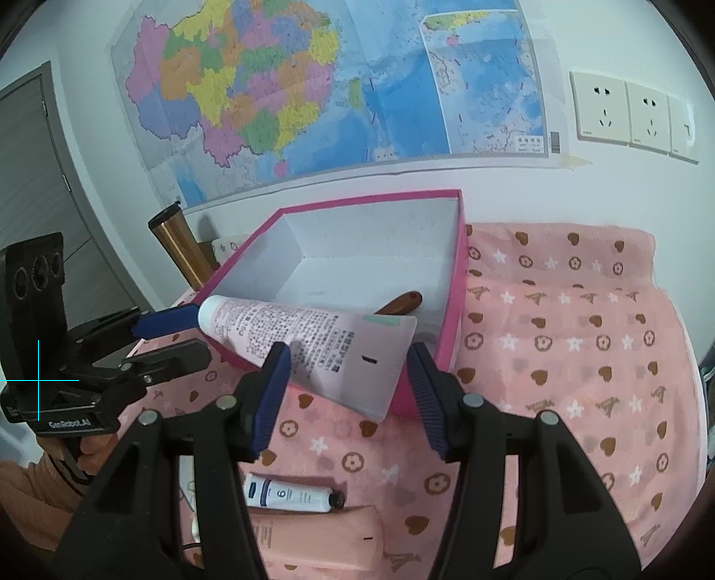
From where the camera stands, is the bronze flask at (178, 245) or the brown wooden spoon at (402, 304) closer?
The brown wooden spoon.

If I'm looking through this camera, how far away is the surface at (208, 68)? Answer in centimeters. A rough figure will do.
33 centimeters.

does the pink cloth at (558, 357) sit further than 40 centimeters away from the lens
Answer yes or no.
No.

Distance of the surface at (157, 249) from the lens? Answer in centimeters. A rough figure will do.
90 centimeters.

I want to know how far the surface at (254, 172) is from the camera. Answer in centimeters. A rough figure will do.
46 centimeters.

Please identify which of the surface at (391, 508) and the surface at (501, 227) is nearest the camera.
The surface at (391, 508).

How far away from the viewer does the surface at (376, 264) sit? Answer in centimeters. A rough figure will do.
41 centimeters.

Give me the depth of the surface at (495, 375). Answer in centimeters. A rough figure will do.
23 centimeters.

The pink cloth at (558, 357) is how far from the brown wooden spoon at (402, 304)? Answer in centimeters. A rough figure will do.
19 centimeters.

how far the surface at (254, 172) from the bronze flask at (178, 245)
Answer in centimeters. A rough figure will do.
22 centimeters.

